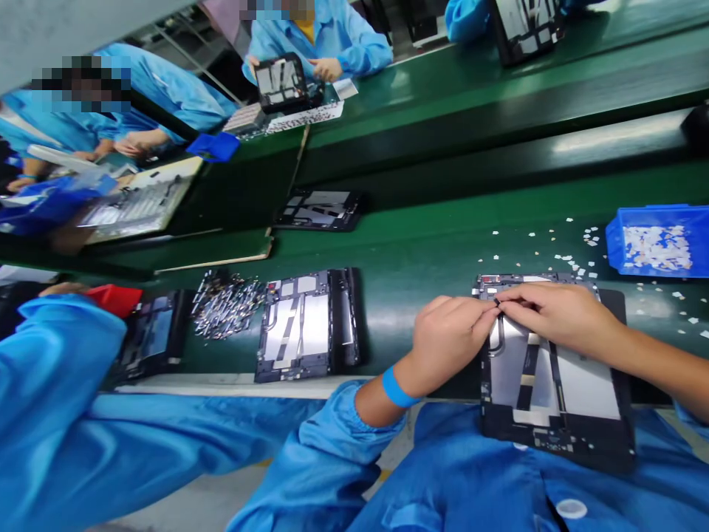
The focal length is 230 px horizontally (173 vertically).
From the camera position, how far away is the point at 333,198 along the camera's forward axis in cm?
65.1

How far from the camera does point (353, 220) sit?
593mm

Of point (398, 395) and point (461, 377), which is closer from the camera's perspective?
point (398, 395)

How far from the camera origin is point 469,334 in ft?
0.739

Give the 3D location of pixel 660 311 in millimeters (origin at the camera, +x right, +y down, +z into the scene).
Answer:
(435, 90, 222)

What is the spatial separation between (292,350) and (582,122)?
2.865 feet

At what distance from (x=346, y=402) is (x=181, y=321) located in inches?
23.70

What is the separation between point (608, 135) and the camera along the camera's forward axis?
1.195 ft

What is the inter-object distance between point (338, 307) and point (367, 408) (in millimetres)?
235

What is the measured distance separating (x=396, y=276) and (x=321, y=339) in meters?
0.199

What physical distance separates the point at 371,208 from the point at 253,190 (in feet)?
1.501

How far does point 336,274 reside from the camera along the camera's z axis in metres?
0.517

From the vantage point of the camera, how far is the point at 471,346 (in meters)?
0.228

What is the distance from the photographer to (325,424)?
307 mm

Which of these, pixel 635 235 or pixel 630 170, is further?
pixel 630 170

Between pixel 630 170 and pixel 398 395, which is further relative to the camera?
pixel 630 170

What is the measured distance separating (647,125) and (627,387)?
679mm

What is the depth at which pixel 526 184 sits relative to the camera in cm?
40.9

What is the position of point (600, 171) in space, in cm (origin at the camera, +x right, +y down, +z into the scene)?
(47.0, -24.9, 33.7)

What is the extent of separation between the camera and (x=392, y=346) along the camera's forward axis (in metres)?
0.424

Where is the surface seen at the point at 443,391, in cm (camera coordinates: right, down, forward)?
(13.7, 26.2, 34.5)
